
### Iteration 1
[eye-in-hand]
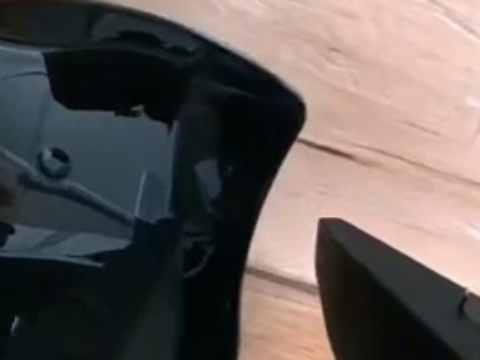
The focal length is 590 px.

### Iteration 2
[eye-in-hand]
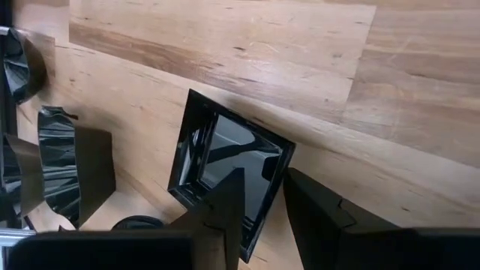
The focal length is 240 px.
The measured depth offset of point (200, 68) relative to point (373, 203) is 4.7 centimeters.
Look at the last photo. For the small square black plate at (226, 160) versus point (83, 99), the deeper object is point (83, 99).
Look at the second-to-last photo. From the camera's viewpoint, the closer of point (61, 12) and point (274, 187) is point (61, 12).
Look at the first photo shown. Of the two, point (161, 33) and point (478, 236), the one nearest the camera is point (161, 33).
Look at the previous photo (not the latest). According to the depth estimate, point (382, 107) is 11.6 centimeters from the camera.
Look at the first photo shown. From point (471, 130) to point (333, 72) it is 3.0 centimeters.
